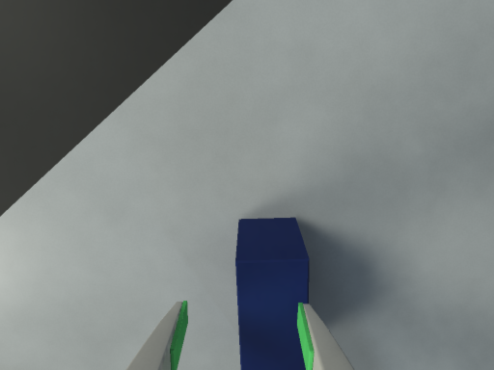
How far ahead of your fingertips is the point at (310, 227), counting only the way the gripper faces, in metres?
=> Around 0.055 metres.
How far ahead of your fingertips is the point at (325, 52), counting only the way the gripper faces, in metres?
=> Around 0.056 metres.
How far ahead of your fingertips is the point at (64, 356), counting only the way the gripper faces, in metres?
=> Around 0.054 metres.
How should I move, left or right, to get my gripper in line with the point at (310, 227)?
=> Right.
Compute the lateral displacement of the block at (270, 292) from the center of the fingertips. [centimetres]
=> Right by 1.2 centimetres.
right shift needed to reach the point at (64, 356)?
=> No.
